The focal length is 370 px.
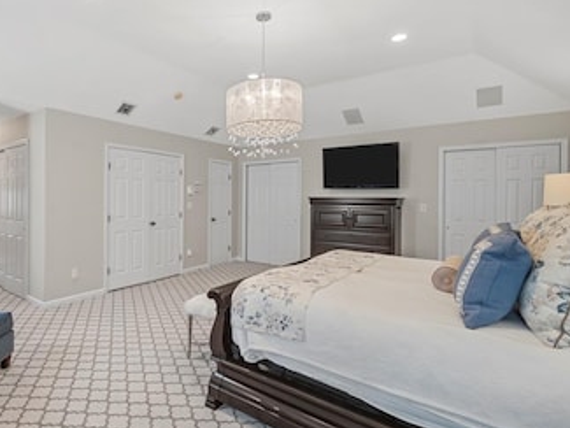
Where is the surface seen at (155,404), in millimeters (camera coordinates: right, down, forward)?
(-822, 1139, 2164)

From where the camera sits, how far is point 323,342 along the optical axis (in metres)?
1.86

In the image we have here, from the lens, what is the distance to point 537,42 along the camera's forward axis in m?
3.38

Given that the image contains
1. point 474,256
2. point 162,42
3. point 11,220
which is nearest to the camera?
point 474,256

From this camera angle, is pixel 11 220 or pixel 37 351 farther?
pixel 11 220

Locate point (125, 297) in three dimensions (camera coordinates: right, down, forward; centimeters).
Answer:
(-205, 102, 431)

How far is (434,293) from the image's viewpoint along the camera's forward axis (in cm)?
218

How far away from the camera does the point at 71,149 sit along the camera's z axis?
3873mm

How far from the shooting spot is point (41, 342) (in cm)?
280

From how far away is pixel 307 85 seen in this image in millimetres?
4897

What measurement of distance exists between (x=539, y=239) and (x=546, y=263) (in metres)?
0.44

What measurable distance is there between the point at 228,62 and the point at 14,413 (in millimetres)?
3548

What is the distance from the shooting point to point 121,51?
11.1 feet

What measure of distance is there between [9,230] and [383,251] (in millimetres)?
4962

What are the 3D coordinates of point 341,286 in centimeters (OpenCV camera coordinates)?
(25, 39, 216)

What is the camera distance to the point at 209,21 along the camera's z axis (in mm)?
2910

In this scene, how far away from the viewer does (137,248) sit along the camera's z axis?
16.0 feet

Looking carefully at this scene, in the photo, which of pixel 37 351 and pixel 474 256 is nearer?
pixel 474 256

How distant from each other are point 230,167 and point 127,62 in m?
3.23

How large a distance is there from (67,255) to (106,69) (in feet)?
7.05

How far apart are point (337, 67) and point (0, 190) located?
4511 mm

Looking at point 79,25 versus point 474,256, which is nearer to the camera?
point 474,256

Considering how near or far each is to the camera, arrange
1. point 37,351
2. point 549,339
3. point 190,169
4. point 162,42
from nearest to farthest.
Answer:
1. point 549,339
2. point 37,351
3. point 162,42
4. point 190,169
